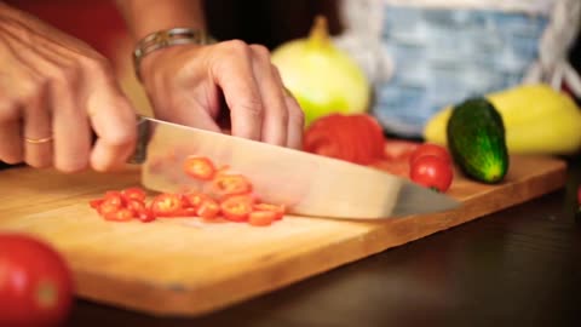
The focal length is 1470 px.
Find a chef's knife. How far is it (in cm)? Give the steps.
Position in the image: (281, 175)
Opposite edges: (138, 145), (455, 206)
Span in the image = √((455 - 138)² + (206 - 145)²) = 323 px
Real span ≈ 20.6 cm
Depth = focal length · real span / span in the image = 1470 · 20.6 / 323 = 93.8 cm
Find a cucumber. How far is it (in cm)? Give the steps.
Position in the image: (478, 141)
Opposite edges: (467, 99), (490, 183)
Span in the image = √((490 - 467)² + (183 - 99)²) = 87 px
Real span ≈ 6.4 cm
Depth = focal length · real span / span in the image = 1470 · 6.4 / 87 = 108.1 cm
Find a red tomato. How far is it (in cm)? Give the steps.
Position in the image: (346, 138)
Opposite edges: (304, 135), (384, 141)
Span in the image = √((384 - 304)² + (141 - 135)²) = 80 px
Real span ≈ 6.1 cm
Depth = focal length · real span / span in the image = 1470 · 6.1 / 80 = 112.1 cm
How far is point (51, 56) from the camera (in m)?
0.904
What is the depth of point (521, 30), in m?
1.261
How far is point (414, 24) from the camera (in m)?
1.298
